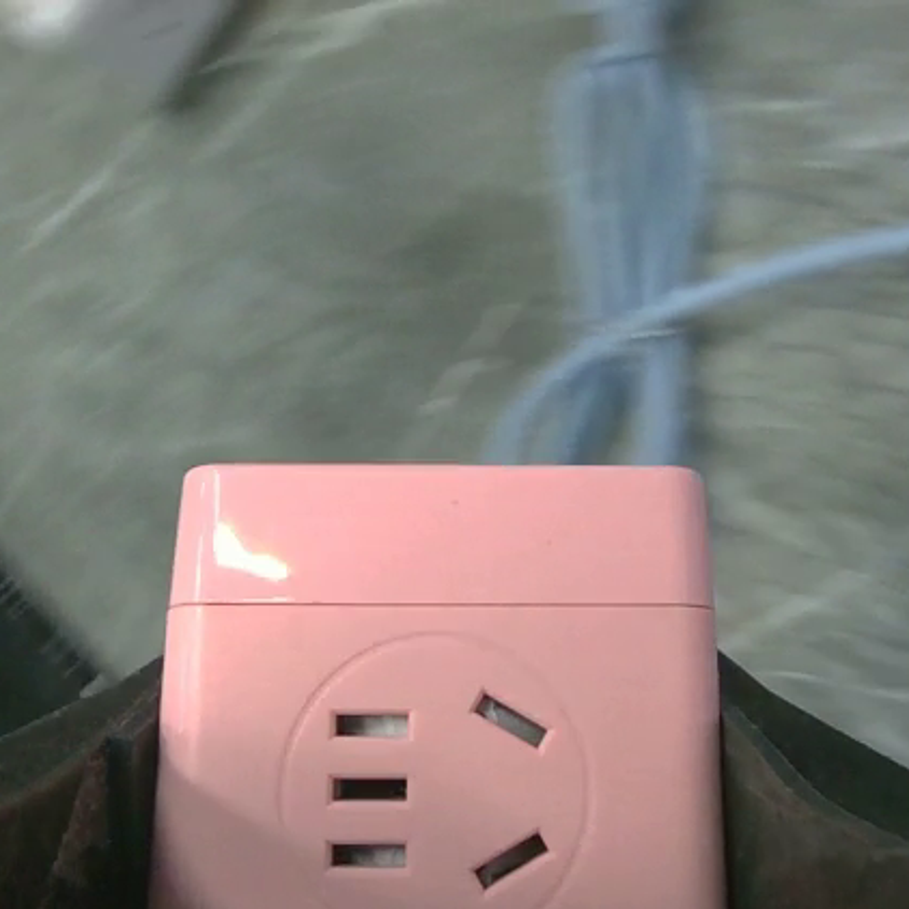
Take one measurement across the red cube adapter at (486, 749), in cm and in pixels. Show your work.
True span: about 5.7 cm
Opposite edges: (162, 749), (718, 749)
Span in the image = 718 - 162 = 556 px
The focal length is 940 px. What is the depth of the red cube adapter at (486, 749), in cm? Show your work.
Depth = focal length * true span / span in the image = 940 * 5.7 / 556 = 9.6 cm
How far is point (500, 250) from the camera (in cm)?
31.8
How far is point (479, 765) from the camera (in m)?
0.093
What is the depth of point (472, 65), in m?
0.322
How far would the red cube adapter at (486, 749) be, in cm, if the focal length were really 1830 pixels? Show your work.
Depth = focal length * true span / span in the image = 1830 * 5.7 / 556 = 18.8 cm
